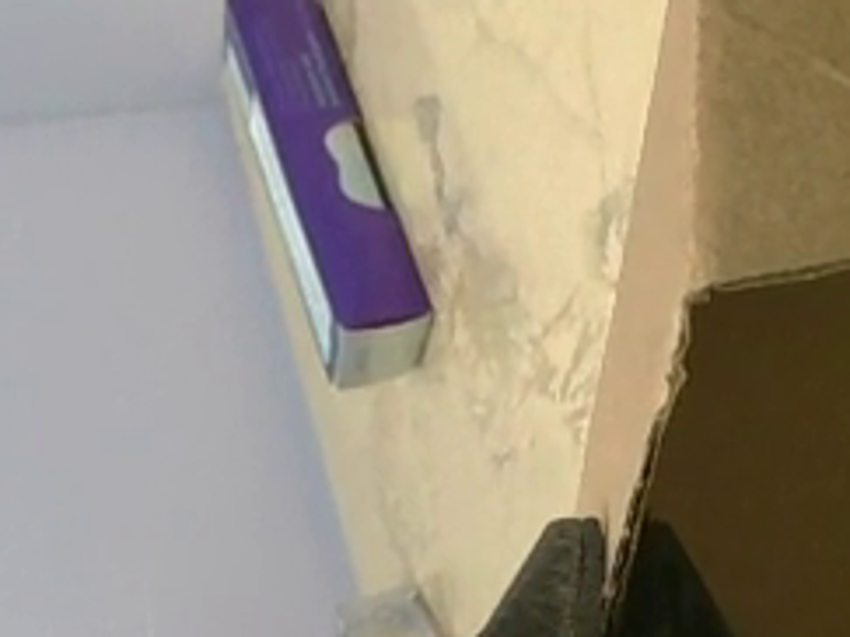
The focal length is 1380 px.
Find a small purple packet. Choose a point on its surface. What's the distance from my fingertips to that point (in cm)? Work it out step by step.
Where the fingertips would meet: at (616, 558), depth ≈ 14.9 cm
Small purple packet: at (365, 299), depth ≈ 56.3 cm
Forward = object depth - fingertip depth = 56.3 - 14.9 = 41.4 cm
Right of the fingertips ≈ -10.6 cm
Down from the fingertips ≈ -5.6 cm
Distance = sqrt(forward^2 + right^2 + down^2) = sqrt(41.4^2 + (-10.6)^2 + (-5.6)^2) = 43.1 cm
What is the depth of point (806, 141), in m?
0.10
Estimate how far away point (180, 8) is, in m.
0.82
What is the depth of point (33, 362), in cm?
82.2
